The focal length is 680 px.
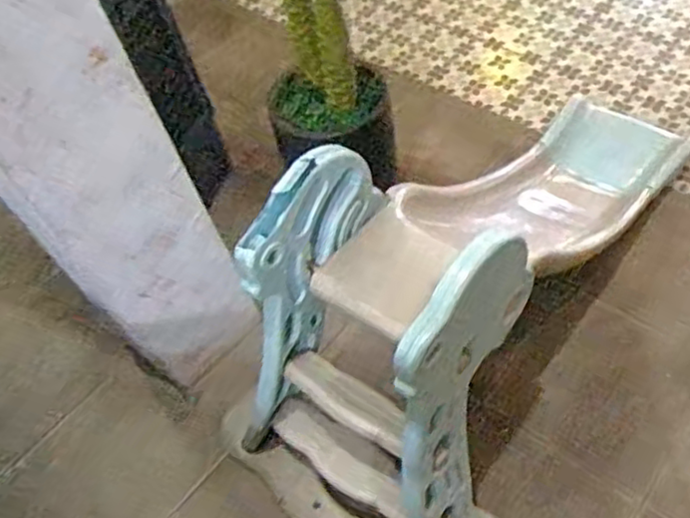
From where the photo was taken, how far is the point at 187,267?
4.951ft

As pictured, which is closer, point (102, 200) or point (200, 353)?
point (102, 200)

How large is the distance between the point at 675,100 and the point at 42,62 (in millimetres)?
1773

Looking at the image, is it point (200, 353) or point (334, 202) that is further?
point (200, 353)

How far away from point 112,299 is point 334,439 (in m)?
0.541

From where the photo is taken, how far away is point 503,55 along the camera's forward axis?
2284mm

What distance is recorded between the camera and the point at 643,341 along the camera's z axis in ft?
5.179

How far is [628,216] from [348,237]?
794 millimetres

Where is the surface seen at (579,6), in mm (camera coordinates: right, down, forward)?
(847, -907, 2381)

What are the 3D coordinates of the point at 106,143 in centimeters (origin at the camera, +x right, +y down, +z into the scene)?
(-40.7, -20.0, 124.3)

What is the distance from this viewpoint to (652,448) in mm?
1412

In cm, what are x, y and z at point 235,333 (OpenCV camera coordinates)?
(-25.5, 18.0, 168.8)

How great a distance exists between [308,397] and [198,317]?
39.0 centimetres

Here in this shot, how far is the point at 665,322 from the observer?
161.1 centimetres

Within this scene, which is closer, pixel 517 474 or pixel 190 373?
pixel 517 474

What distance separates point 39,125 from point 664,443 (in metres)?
1.351

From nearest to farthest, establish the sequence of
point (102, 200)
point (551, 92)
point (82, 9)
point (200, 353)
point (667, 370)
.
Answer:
point (82, 9) → point (102, 200) → point (667, 370) → point (200, 353) → point (551, 92)

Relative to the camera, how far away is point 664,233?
1745mm

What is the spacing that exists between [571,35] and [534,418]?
57.31 inches

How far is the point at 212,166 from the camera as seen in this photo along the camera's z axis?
6.813ft

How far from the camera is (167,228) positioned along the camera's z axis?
1418 millimetres

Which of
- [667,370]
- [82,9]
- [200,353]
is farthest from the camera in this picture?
[200,353]

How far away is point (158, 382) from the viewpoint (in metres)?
1.739
